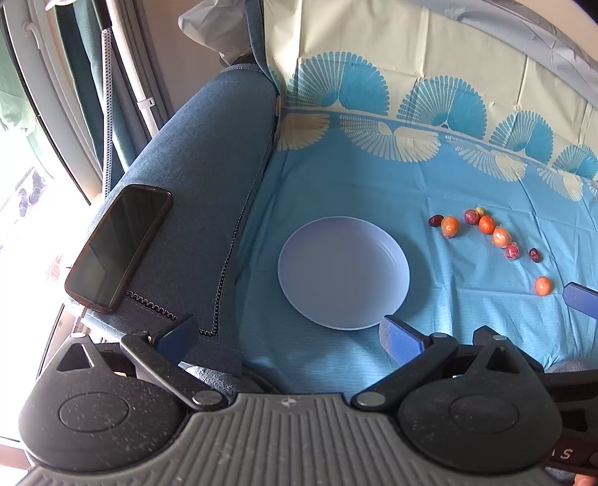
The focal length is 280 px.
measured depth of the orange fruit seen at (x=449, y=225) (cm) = 44.1
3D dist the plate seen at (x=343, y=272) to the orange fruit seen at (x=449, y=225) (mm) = 221
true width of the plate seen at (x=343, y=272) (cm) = 19.6
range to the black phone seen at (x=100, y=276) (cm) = 23.6
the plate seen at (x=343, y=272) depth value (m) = 0.413
